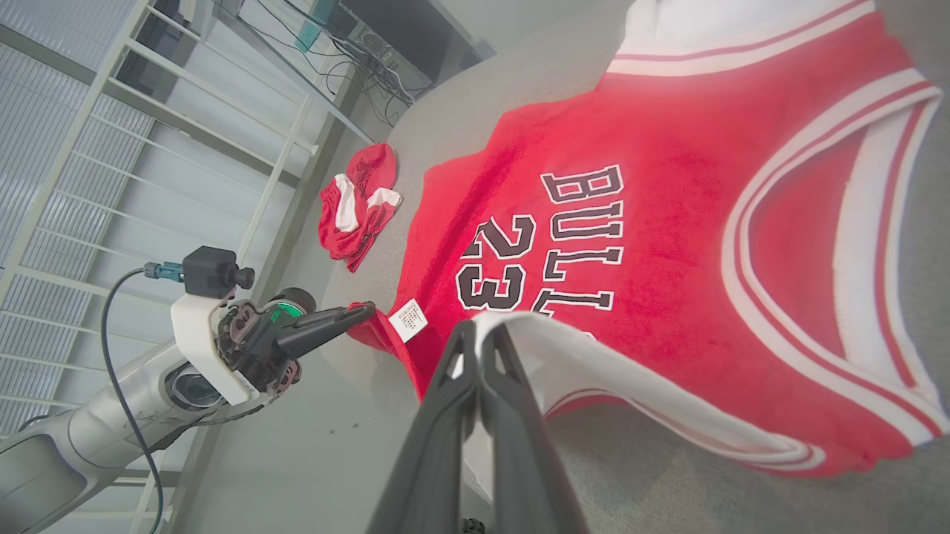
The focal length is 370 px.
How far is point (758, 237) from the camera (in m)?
0.185
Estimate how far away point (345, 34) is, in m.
1.097
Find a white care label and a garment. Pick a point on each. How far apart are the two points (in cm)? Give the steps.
White care label: at (407, 320), depth: about 31.0 cm
Garment: at (361, 199), depth: about 55.1 cm
Offset in the image plane: about 18.4 cm
Depth offset = 55.1 - 31.0 = 24.1 cm
Straight-line distance = sqrt(offset in the image plane^2 + depth offset^2) = sqrt(18.4^2 + 24.1^2) = 30.3 cm
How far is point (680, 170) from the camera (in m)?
0.226
